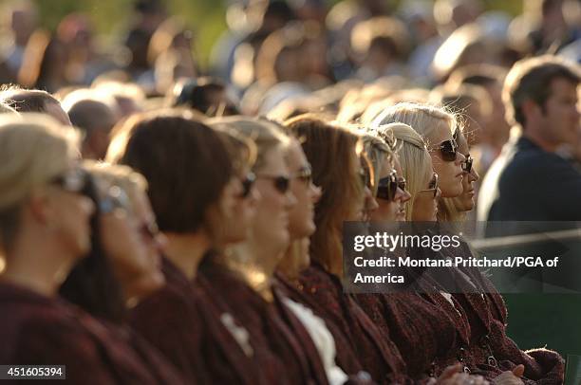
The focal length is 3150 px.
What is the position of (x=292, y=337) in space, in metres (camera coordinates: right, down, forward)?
(0.01, 0.40, 8.65)

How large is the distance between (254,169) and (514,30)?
985 inches

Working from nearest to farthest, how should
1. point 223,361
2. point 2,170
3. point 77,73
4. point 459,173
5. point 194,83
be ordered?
1. point 2,170
2. point 223,361
3. point 459,173
4. point 194,83
5. point 77,73

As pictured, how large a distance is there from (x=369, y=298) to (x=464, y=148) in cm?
223

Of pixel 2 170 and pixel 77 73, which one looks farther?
pixel 77 73

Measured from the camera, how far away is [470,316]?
40.4 ft

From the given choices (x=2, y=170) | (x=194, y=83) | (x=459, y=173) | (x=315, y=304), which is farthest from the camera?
(x=194, y=83)

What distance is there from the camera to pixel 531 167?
16922 mm

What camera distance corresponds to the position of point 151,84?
1110 inches

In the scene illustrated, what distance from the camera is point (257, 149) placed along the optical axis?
29.7 feet

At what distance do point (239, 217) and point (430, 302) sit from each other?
3.45 m

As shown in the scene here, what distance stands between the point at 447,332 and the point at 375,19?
73.8 feet

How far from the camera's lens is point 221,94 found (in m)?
16.8

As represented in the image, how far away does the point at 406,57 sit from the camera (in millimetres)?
33781

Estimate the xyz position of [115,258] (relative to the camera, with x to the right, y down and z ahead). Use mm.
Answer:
(-411, 155, 7391)

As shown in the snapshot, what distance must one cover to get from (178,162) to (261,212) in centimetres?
98

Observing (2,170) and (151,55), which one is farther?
(151,55)

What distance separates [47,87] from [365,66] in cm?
860

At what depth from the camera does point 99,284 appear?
7.36 meters

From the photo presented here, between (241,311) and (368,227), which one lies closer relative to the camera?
(241,311)

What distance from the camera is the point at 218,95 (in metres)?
16.8

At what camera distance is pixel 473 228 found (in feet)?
43.7

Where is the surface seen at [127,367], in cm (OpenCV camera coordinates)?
(-35, 38, 679)
